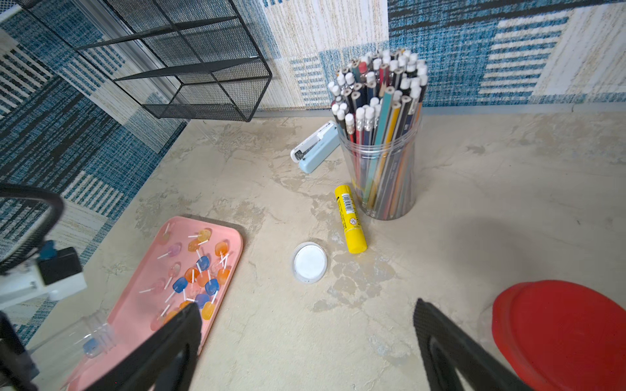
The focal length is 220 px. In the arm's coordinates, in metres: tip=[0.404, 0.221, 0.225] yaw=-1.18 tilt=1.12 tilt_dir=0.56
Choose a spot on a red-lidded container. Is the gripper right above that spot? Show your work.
Red-lidded container: pixel (559, 338)
Spot straight below the gripper: (370, 348)
Error right in the picture ≈ 0.131 m
Error up in the picture ≈ -0.001 m
Picture right, in the arm's axes = (cos(yaw), sin(yaw)) = (cos(-1.18), sin(-1.18)) = (0.381, -0.925)
Picture up, in the arm's axes = (-sin(yaw), cos(yaw)) = (0.925, 0.381)
Move = error right * picture right + error up * picture up = 0.131 * (0.381, -0.925) + (-0.001) * (0.925, 0.381) = (0.049, -0.122) m
Goal = tip + move = (0.404, 0.221) + (0.049, -0.122) = (0.453, 0.099) m
Length of the move = sqrt(0.049^2 + (-0.122)^2) = 0.131 m
Lined up (within 0.02 m)? 0.131 >= 0.02, so no
